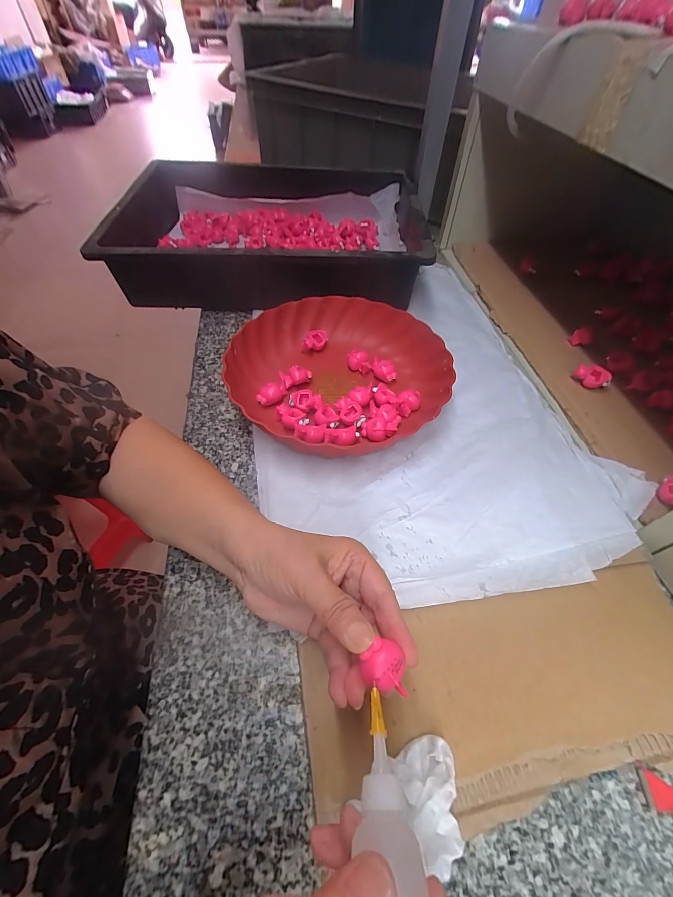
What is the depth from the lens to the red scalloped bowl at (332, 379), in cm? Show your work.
Edges: (221, 376), (456, 376)
Physical size parallel to the image plane ≈ 27.6 cm
Apparent size = 456 − 221 = 235 px
Focal length ≈ 350 px
Distance = focal length × physical size ÷ apparent size = 350 × 27.6 ÷ 235 = 41.1 cm
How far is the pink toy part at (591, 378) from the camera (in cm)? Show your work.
Edges: (570, 376), (612, 376)
Physical size parallel to the image plane ≈ 5.0 cm
Apparent size = 612 − 570 = 42 px
Distance = focal length × physical size ÷ apparent size = 350 × 5.0 ÷ 42 = 41.7 cm
